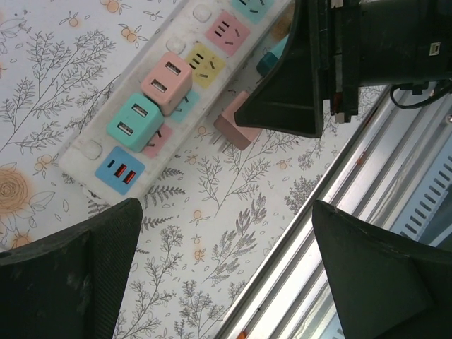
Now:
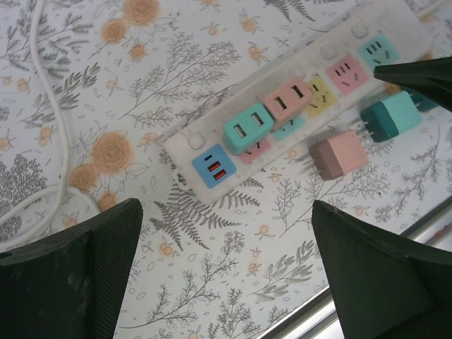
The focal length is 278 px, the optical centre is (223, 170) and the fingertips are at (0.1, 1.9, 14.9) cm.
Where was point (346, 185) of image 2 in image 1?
[263, 144]
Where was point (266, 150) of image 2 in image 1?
[169, 136]
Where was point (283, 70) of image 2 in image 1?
[161, 47]
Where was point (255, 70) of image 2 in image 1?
[136, 54]
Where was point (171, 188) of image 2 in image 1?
[88, 205]
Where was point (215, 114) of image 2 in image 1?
[102, 115]
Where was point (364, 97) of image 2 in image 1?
[252, 51]
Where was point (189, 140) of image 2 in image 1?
[84, 151]
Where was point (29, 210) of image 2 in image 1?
out of view
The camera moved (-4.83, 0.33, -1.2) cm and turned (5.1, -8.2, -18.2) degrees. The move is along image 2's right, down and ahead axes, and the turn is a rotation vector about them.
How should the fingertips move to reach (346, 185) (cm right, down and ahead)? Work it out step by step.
Same point in image 1: (263, 144)
Lens distortion: small
Without the rotation = (263, 144) rotated by (-5.1, 8.2, 18.2) degrees = (306, 189)
Disparity in x = 306 - 346 = -40 px
Pixels from centre = 306 - 223 = 83 px
Depth = (focal length * move right - pixels from centre * move ahead) / disparity = (278 * (-4.83) - 83 * (-1.2)) / (-40) = (-1342.74 - (-99.6)) / (-40) = -1243.14 / (-40) = 31.1 cm
Right of the camera = (x - centre x) * depth / focal length = (346 - 223) * 31.1 / 278 = 13.8 cm
Down from the camera = (y - centre y) * depth / focal length = (185 - 170) * 31.1 / 278 = 1.7 cm
From the fingertips = (right, down, depth) - fingertips = (13.8, 1.7, 31.1) - (0.1, 1.9, 14.9) = (13.7, -0.2, 16.2) cm
Between the fingers? no
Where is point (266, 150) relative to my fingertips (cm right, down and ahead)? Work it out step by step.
Same point in image 1: (169, 136)
Lens distortion: small
Without the rotation = (169, 136) rotated by (-5.1, 8.2, 18.2) degrees = (218, 152)
Disparity in x = 218 - 266 = -48 px
Pixels from centre = 218 - 223 = -5 px
Depth = (focal length * move right - pixels from centre * move ahead) / disparity = (278 * (-4.83) - (-5) * (-1.2)) / (-48) = (-1342.74 - 6) / (-48) = -1348.74 / (-48) = 28.1 cm
Right of the camera = (x - centre x) * depth / focal length = (266 - 223) * 28.1 / 278 = 4.3 cm
Down from the camera = (y - centre y) * depth / focal length = (150 - 170) * 28.1 / 278 = -2.0 cm
From the fingertips = (right, down, depth) - fingertips = (4.3, -2.0, 28.1) - (0.1, 1.9, 14.9) = (4.2, -3.9, 13.2) cm
Between the fingers? no
